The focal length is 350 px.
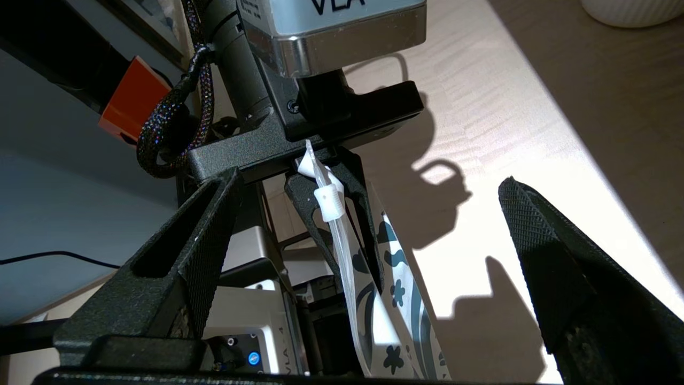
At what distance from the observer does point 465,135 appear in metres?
0.318

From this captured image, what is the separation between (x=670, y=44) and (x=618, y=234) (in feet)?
0.554

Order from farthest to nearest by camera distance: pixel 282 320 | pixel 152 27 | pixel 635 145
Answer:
1. pixel 152 27
2. pixel 282 320
3. pixel 635 145

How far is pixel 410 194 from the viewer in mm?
318

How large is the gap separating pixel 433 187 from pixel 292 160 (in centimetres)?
18.6

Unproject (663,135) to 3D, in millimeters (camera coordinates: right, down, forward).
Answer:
(247, -44, 258)

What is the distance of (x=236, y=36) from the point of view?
0.155 metres

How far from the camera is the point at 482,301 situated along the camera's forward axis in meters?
0.262

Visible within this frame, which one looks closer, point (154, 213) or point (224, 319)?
point (224, 319)

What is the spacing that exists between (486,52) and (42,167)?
1.089m

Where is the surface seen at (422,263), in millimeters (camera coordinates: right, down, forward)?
(69, 59, 289)

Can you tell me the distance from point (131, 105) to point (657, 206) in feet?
1.789

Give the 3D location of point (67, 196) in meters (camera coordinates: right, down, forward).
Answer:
(-0.816, 0.009, 1.019)

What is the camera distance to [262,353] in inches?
18.06

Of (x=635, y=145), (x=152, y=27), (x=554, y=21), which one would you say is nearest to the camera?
(x=635, y=145)

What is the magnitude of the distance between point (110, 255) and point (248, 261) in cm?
119.4

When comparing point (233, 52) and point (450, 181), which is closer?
point (233, 52)

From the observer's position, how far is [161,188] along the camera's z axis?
119.5 centimetres

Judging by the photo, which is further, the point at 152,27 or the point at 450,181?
the point at 152,27

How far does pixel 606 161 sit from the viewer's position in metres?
0.266

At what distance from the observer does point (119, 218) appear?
120.7 centimetres

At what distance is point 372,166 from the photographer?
342mm

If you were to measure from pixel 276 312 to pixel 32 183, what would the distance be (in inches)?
35.09
